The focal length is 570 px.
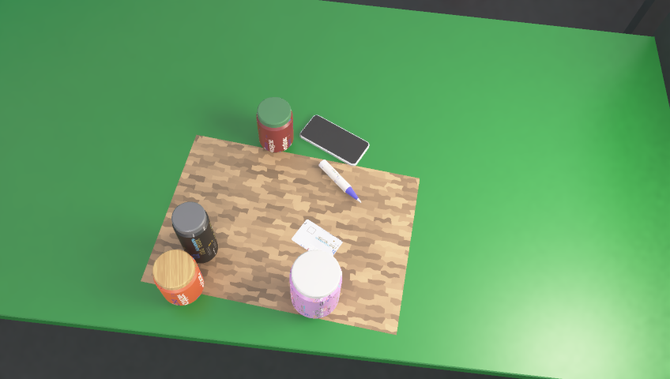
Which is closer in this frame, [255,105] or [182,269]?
[182,269]

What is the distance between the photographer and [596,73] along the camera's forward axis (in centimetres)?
135.5

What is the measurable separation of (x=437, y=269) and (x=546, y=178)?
0.324 metres

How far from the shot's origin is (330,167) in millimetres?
1179

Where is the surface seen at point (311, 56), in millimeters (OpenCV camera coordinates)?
(-54, -311, 1341)

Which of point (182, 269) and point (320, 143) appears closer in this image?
point (182, 269)

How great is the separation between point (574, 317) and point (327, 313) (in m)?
0.462

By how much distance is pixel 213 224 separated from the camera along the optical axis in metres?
1.127

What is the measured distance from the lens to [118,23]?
1362mm

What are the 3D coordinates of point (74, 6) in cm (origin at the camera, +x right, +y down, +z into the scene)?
(-62.5, -43.9, 138.1)

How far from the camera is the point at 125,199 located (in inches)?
45.08

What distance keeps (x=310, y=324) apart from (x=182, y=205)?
31.3 cm

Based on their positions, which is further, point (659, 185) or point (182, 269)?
point (659, 185)

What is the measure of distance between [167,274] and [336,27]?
2.409 ft

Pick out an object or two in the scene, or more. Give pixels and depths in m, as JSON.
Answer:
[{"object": "jar", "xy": [275, 124], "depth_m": 1.121}]

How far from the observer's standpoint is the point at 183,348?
1.924 meters

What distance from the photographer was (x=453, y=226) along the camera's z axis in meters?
1.149

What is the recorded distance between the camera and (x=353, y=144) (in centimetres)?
122.0
